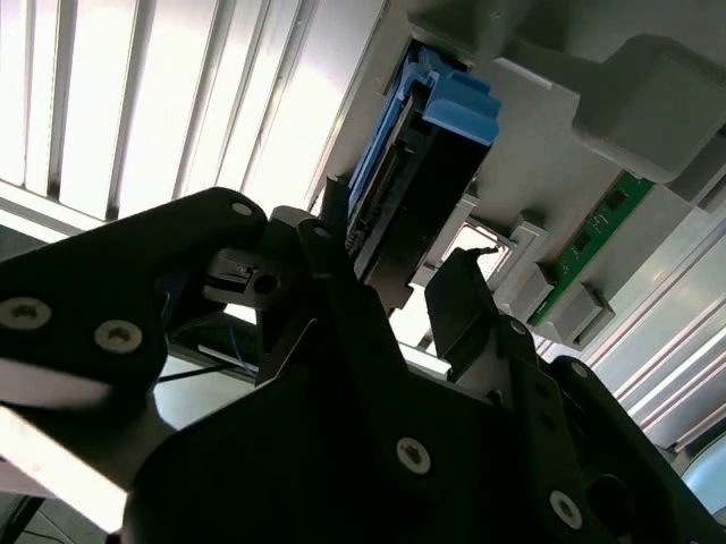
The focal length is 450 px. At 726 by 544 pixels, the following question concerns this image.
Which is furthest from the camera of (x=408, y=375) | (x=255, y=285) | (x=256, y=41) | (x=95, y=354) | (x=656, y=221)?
(x=656, y=221)

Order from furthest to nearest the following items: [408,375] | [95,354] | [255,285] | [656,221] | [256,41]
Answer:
[656,221] → [256,41] → [255,285] → [408,375] → [95,354]

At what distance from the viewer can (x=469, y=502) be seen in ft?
0.218

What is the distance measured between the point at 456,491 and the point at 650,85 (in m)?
0.102

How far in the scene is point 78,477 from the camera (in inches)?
2.33

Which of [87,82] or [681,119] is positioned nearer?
[681,119]

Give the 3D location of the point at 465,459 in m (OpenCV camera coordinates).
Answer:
(0.017, 0.031, 0.073)

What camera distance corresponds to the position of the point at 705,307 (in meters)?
0.301

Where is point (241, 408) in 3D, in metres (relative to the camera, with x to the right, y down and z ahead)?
(-0.018, 0.021, 0.069)

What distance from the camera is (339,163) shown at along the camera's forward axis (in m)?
0.266

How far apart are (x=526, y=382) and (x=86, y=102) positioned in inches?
11.35

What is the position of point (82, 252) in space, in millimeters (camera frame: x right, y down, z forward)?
(-47, -3, 75)

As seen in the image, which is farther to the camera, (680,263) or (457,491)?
(680,263)

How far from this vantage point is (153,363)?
0.203ft

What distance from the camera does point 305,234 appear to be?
110mm

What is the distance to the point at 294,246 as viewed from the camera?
4.33 inches

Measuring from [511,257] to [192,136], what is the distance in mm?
208

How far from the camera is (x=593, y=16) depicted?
21.7cm

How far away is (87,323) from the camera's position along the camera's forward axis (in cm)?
6.3

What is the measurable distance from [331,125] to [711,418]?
14.73 inches

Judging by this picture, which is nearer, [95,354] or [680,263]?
[95,354]

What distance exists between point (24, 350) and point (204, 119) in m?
0.236

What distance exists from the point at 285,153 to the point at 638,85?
200mm
